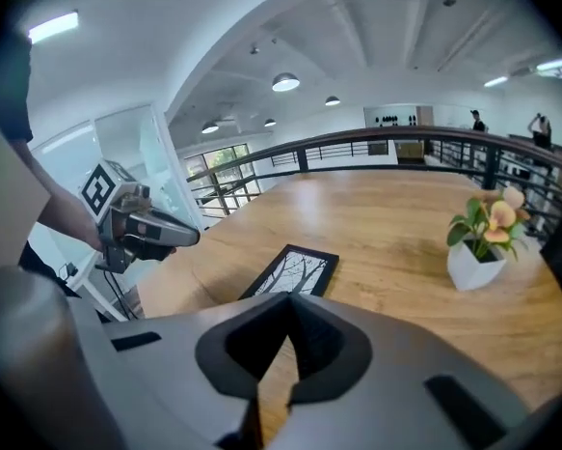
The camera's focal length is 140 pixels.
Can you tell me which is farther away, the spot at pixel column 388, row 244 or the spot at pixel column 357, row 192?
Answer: spot at pixel column 357, row 192
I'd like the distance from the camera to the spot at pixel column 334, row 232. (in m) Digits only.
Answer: 0.32
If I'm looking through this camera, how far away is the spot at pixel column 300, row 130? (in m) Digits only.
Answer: 5.44
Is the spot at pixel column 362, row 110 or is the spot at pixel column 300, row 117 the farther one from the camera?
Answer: spot at pixel column 300, row 117
